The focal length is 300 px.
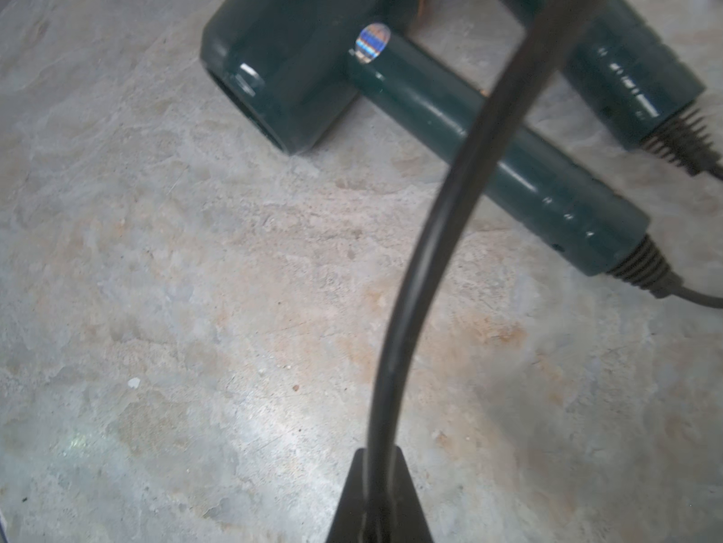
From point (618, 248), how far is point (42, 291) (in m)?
0.389

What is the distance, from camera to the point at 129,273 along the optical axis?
0.774 ft

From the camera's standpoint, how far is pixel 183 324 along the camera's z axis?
21.3cm

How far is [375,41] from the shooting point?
16.4 centimetres

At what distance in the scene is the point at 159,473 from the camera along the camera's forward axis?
193 millimetres

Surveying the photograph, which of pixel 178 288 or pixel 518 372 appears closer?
pixel 518 372

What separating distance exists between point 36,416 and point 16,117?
0.267 metres

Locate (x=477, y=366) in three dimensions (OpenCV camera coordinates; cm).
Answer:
(6.3, 4.8, 15.9)

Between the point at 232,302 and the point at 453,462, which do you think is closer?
the point at 453,462

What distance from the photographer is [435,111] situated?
157 mm

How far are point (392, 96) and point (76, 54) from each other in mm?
340

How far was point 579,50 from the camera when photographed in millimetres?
155

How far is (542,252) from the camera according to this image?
16.4cm

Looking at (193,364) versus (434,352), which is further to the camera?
(193,364)

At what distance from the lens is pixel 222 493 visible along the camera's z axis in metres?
0.179

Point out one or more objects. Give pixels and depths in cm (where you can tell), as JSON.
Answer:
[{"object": "black cord", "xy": [425, 263]}, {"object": "dark green hair dryers", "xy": [543, 186], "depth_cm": 14.0}, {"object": "tabletop", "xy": [190, 306], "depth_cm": 21.5}]

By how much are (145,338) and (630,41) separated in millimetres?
325

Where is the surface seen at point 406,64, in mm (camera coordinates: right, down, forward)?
(24, -98, 161)
